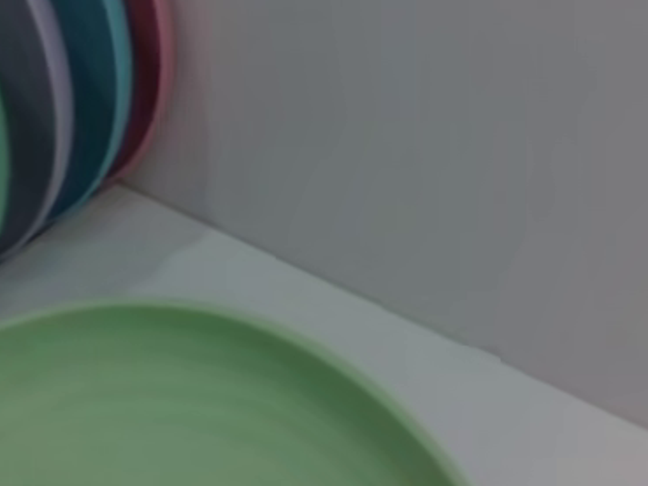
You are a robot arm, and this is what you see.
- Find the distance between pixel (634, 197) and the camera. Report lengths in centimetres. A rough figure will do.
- about 40 cm
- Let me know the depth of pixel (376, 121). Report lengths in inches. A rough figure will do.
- about 17 in
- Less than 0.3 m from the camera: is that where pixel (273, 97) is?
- no
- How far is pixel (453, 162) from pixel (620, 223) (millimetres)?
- about 69 mm
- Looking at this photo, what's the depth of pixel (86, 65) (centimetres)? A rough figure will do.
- about 44 cm
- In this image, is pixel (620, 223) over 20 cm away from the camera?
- yes
